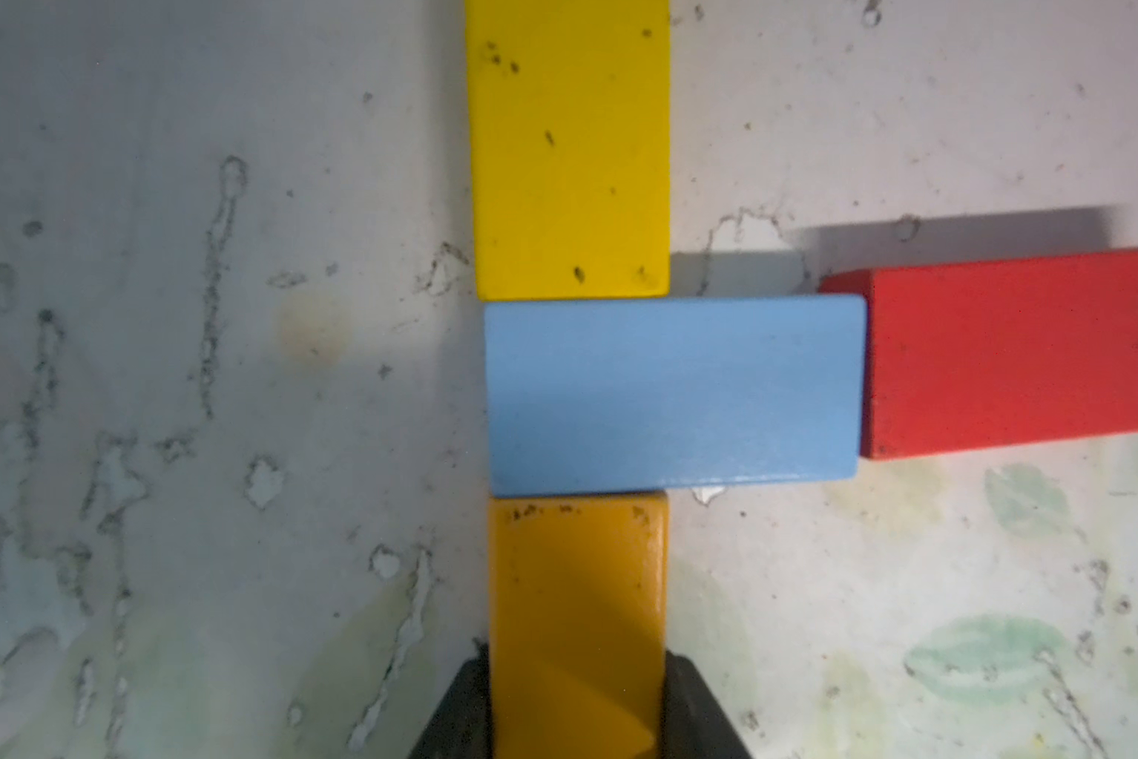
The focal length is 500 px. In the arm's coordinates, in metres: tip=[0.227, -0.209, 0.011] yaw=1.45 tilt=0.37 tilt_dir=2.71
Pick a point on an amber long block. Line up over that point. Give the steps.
Amber long block: at (577, 576)
Going straight down, the gripper lands at: (578, 653)
Gap right in the picture ≈ -0.002 m
Gap up in the picture ≈ 0.023 m
Picture right, in the arm's axes = (cos(yaw), sin(yaw)) = (cos(1.45), sin(1.45)) = (0.121, 0.993)
Picture up, in the arm's axes = (-sin(yaw), cos(yaw)) = (-0.993, 0.121)
Move = gap right · picture right + gap up · picture up = -0.002 · (0.121, 0.993) + 0.023 · (-0.993, 0.121) = (-0.023, 0.001) m
Target = tip + move = (0.227, -0.209) + (-0.023, 0.001) = (0.204, -0.208) m
Distance to move = √((-0.023)² + 0.001²) = 0.023 m
Lined up before moving (within 0.02 m)? 0.023 ≥ 0.02, so no
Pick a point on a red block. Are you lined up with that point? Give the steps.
Red block: at (1033, 348)
Going straight down, the gripper lands at: (578, 653)
Gap right in the picture ≈ 0.073 m
Gap up in the picture ≈ 0.055 m
Picture right, in the arm's axes = (cos(yaw), sin(yaw)) = (cos(1.45), sin(1.45)) = (0.121, 0.993)
Picture up, in the arm's axes = (-sin(yaw), cos(yaw)) = (-0.993, 0.121)
Move = gap right · picture right + gap up · picture up = 0.073 · (0.121, 0.993) + 0.055 · (-0.993, 0.121) = (-0.046, 0.079) m
Target = tip + move = (0.227, -0.209) + (-0.046, 0.079) = (0.181, -0.130) m
Distance to move = √((-0.046)² + 0.079²) = 0.091 m
Lined up (within 0.02 m)? 0.091 ≥ 0.02, so no
